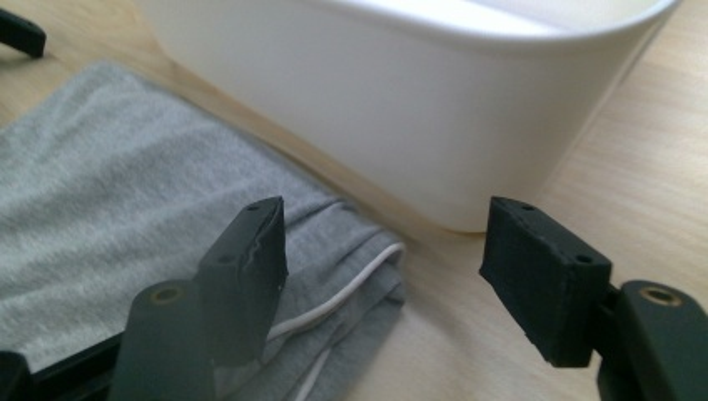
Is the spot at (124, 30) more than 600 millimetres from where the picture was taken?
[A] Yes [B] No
B
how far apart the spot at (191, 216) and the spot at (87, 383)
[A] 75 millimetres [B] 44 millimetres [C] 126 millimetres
A
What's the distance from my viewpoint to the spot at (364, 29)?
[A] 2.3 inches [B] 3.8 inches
B
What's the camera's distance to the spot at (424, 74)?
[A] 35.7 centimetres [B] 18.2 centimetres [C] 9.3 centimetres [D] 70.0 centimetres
C
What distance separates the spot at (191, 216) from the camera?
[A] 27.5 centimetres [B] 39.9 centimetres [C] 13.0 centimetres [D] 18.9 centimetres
C
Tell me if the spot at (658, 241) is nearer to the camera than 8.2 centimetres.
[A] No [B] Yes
A
